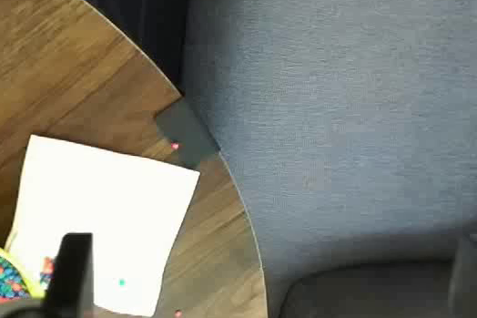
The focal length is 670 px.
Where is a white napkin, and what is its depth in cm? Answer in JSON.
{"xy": [103, 193], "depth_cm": 47.0}
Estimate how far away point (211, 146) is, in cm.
47.3
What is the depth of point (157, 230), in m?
0.49
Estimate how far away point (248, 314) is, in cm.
54.8
